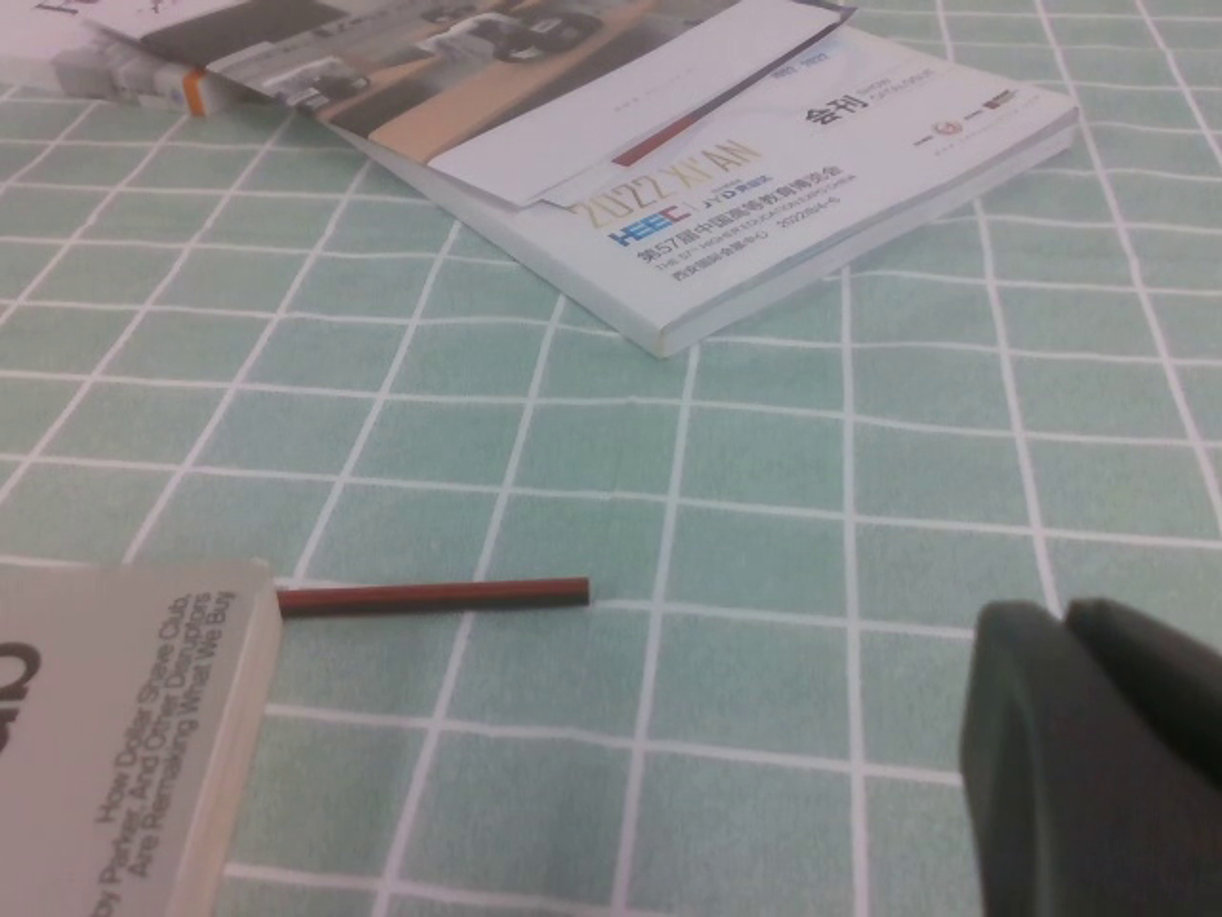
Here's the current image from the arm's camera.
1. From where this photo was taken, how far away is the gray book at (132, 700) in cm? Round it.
That's 25 centimetres.
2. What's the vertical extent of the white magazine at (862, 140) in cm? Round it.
I'd say 2 centimetres.
